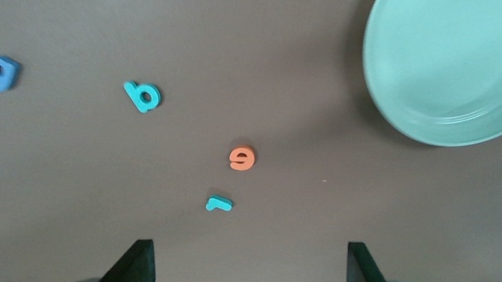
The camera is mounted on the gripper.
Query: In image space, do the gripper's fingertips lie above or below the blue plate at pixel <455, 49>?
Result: In the image, the gripper's fingertips are below the blue plate at pixel <455, 49>.
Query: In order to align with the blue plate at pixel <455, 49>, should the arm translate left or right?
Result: Right, I think.
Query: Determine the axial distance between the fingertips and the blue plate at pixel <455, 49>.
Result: About 164 millimetres, forward only.
